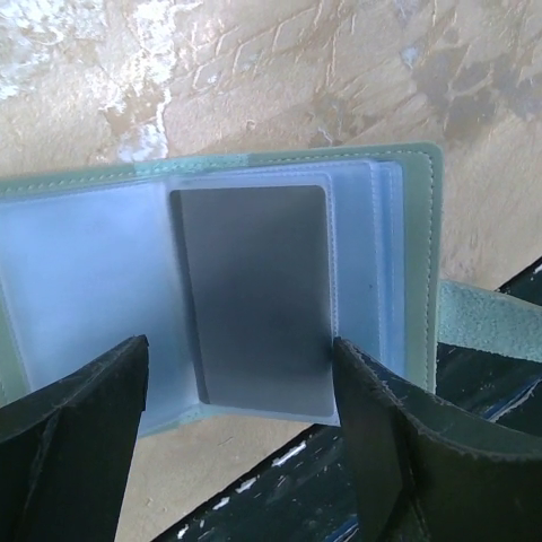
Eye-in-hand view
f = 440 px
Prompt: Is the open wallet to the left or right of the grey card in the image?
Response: Right

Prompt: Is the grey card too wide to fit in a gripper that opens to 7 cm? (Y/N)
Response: N

